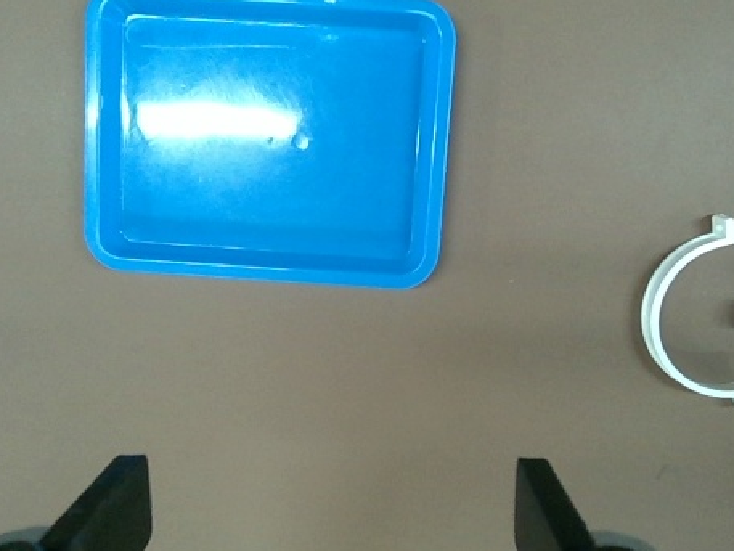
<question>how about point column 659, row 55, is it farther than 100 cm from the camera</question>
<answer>No</answer>
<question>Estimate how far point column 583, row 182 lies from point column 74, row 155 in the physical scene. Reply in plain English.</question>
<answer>A straight line from point column 74, row 155 to point column 583, row 182 would be 49.4 cm long.</answer>
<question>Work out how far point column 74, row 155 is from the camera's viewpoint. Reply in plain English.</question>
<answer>Point column 74, row 155 sits 59.8 cm from the camera.</answer>
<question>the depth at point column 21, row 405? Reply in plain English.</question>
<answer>From the viewpoint of this photo, point column 21, row 405 is 63.9 cm away.</answer>
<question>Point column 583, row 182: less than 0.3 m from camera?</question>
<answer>No</answer>
